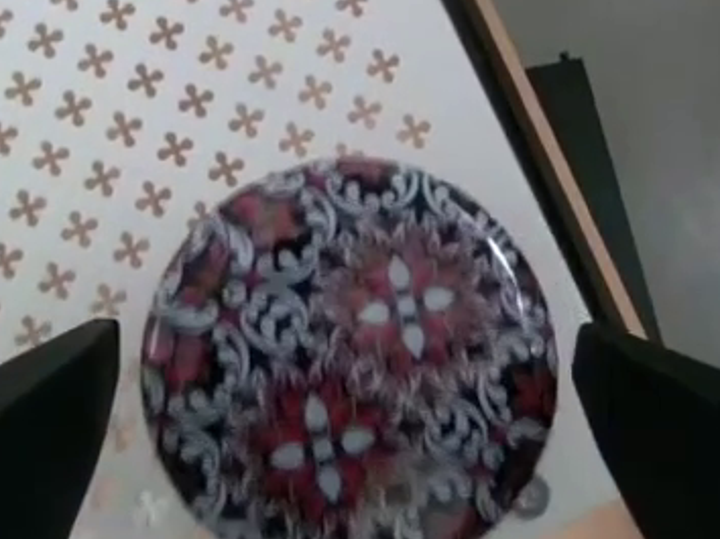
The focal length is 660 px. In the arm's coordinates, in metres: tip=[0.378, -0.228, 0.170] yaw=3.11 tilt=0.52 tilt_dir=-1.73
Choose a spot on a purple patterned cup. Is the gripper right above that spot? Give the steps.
Purple patterned cup: at (344, 393)
Spot straight below the gripper: (356, 352)
Offset right in the picture ≈ -0.004 m
Offset up in the picture ≈ -0.005 m
Picture right, in the arm's axes = (cos(yaw), sin(yaw)) = (cos(3.11), sin(3.11)) = (-1.000, 0.032)
Picture up, in the arm's axes = (-sin(yaw), cos(yaw)) = (-0.032, -1.000)
Move = offset right × picture right + offset up × picture up = -0.004 × (-1.000, 0.032) + (-0.005) × (-0.032, -1.000) = (0.004, 0.005) m
Target = tip + move = (0.378, -0.228) + (0.004, 0.005) = (0.382, -0.223) m
Distance to move = √(0.004² + 0.005²) = 0.006 m
Lined up (within 0.02 m)? 0.006 < 0.02, so yes
